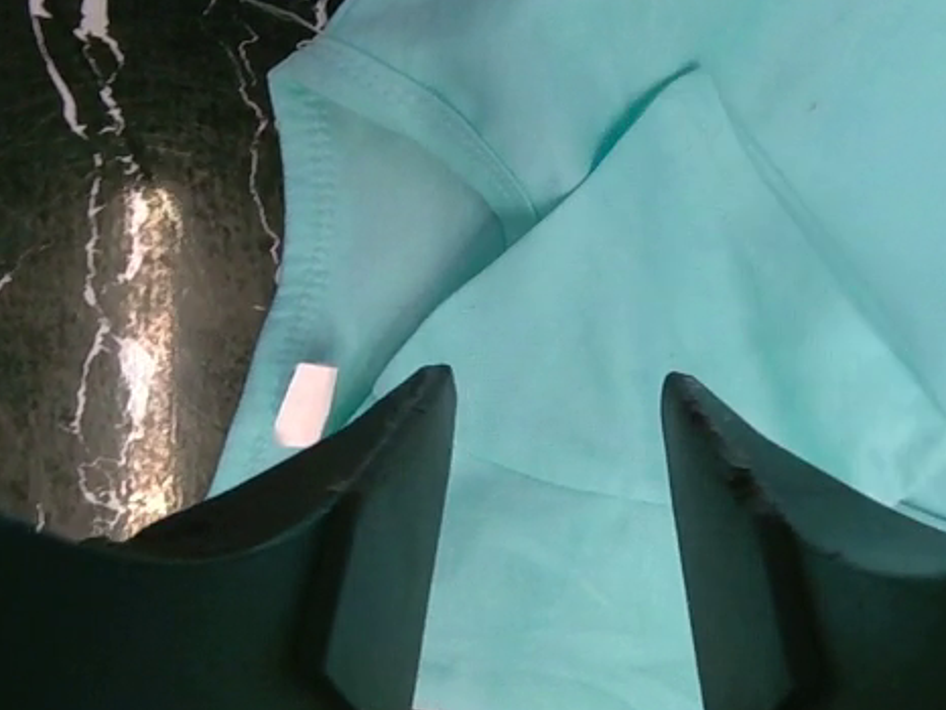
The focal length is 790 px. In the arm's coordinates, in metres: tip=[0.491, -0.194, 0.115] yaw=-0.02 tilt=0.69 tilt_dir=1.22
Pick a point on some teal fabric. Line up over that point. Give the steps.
Teal fabric: at (804, 104)
Going straight down, the gripper lands at: (475, 288)
Error right in the image ≈ 0.106 m
Error up in the image ≈ 0.057 m
Image right, in the arm's axes = (cos(yaw), sin(yaw)) = (cos(-0.02), sin(-0.02)) = (1.000, -0.020)
Image up, in the arm's axes = (-sin(yaw), cos(yaw)) = (0.020, 1.000)
Move = error right × image right + error up × image up = 0.106 × (1.000, -0.020) + 0.057 × (0.020, 1.000) = (0.107, 0.055) m
Target = tip + move = (0.491, -0.194) + (0.107, 0.055) = (0.598, -0.139) m
Length of the move = √(0.107² + 0.055²) = 0.120 m
Lined up before the move (within 0.02 m)? 0.120 ≥ 0.02, so no
